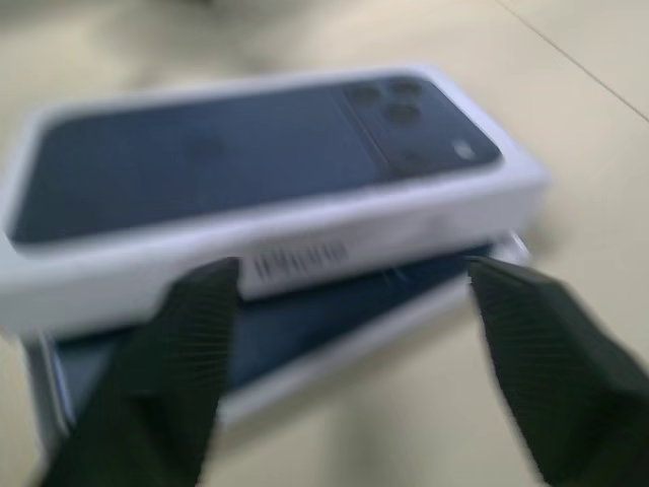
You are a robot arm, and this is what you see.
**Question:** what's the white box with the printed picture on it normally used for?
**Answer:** packaging a phone

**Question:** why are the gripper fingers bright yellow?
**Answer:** they're not, they're black

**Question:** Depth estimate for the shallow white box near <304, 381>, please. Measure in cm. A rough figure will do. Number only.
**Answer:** 14

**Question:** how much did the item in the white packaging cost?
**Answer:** Can't tell the price from the photo.

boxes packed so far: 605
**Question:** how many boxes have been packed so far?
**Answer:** 605 boxes

